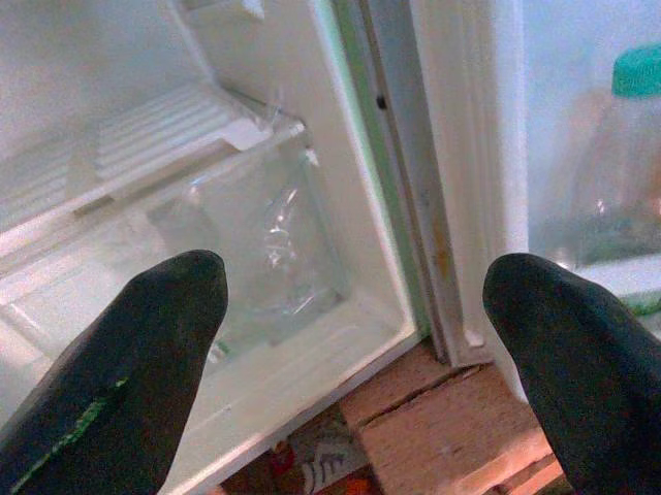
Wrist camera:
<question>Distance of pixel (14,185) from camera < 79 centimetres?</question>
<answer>Yep.</answer>
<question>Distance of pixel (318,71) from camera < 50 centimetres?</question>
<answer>Yep.</answer>
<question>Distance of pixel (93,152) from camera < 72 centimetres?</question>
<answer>Yep.</answer>
